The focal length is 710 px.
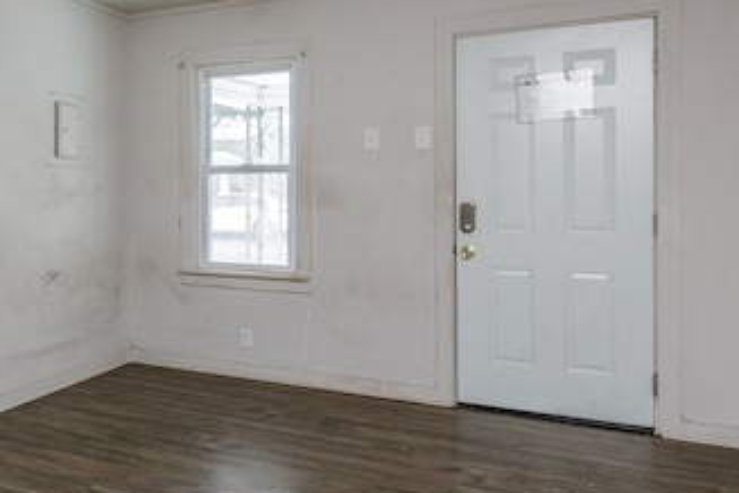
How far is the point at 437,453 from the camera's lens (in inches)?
136

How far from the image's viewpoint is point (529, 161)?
3917mm

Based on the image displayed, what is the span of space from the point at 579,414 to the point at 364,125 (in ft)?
6.27

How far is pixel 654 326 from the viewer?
3.82 meters

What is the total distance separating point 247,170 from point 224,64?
0.71 meters

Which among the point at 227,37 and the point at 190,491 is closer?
the point at 190,491

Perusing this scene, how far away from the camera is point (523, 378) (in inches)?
160

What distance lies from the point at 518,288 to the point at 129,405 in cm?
223

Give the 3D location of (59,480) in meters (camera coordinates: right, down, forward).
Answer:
(-1.30, 0.98, 2.93)

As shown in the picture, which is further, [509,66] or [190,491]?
[509,66]

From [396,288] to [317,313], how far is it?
1.73 ft

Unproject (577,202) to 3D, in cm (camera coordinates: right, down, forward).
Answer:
(104, -24, 386)

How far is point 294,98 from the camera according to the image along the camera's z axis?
431cm

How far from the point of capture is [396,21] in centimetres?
406

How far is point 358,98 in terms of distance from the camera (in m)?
4.18

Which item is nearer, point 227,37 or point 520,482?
point 520,482

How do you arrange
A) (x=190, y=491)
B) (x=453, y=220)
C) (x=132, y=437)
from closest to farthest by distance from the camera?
(x=190, y=491), (x=132, y=437), (x=453, y=220)

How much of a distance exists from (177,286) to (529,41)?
2661mm

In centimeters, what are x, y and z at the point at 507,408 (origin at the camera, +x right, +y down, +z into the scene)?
(71, 85, 410)

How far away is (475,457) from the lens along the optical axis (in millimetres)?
3434

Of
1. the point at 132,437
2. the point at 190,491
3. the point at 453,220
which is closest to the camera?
the point at 190,491

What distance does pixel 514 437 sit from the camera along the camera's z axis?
3721 millimetres

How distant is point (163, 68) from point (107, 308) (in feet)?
5.44
